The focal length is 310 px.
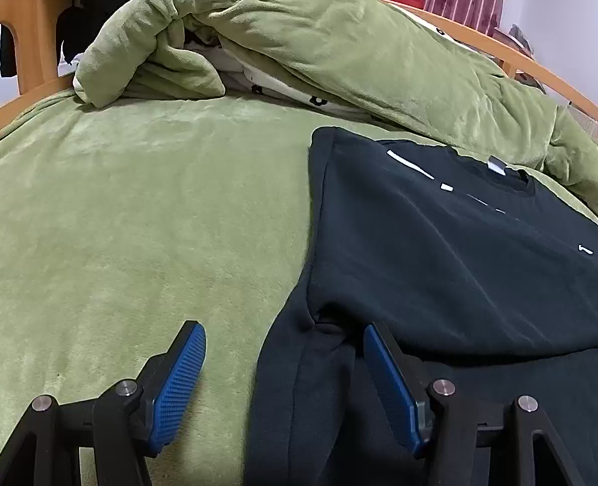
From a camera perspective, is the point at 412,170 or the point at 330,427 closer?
the point at 330,427

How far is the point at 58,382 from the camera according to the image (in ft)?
0.361

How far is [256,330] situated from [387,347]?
82mm

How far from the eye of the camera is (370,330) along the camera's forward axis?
0.111 metres

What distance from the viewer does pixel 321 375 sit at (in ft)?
0.450

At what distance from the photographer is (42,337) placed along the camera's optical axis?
0.125 meters

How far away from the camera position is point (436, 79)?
0.447 m

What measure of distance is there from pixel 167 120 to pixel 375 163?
28.7 centimetres

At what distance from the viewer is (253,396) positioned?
123mm

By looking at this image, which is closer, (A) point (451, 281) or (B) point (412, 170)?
(A) point (451, 281)

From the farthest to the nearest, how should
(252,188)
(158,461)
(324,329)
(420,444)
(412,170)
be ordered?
(412,170), (252,188), (324,329), (158,461), (420,444)

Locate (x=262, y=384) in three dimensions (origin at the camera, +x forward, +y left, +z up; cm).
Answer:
(12.8, 1.6, -6.4)

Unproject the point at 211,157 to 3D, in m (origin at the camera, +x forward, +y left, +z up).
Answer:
(0.295, 0.088, 0.087)

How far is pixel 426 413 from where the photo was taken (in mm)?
67

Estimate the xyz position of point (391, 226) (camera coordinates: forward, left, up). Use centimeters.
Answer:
(21.3, -6.6, 1.2)

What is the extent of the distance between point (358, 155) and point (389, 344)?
0.215 metres

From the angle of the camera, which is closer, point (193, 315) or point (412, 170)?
point (193, 315)

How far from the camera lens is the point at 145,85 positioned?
1.439ft

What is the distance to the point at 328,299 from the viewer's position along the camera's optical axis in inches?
6.31

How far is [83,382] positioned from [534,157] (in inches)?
27.04

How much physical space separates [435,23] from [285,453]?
0.969m

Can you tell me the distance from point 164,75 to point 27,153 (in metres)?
0.258

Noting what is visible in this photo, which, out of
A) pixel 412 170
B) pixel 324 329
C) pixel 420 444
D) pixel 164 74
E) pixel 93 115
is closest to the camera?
pixel 420 444
